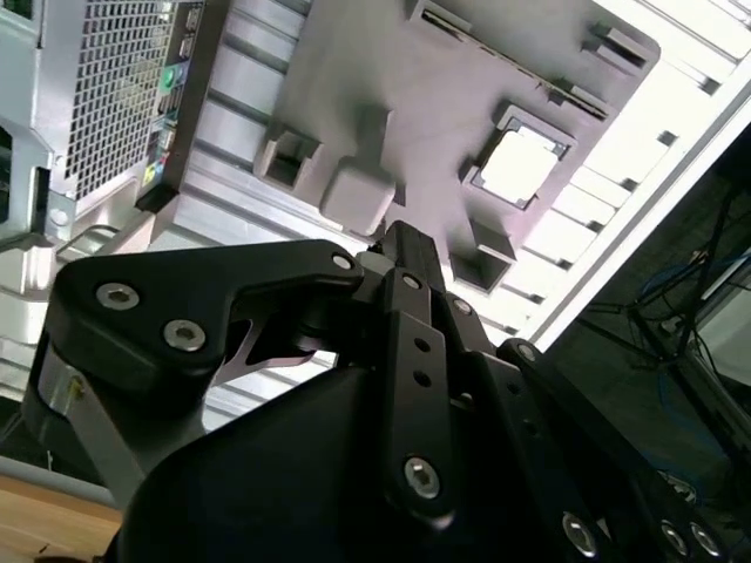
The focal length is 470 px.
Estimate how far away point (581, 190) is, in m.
0.358
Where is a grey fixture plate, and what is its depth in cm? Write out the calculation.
Pixel: (366, 53)
Edges: (304, 30), (578, 166)
Size in the image = sqrt((578 - 304)**2 + (166 - 30)**2) = 306 px
Actual size ~ 21.5 cm
Depth = focal length * actual size / size in the image = 470 * 21.5 / 306 = 33.0 cm
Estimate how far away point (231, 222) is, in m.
0.385
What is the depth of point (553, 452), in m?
0.082
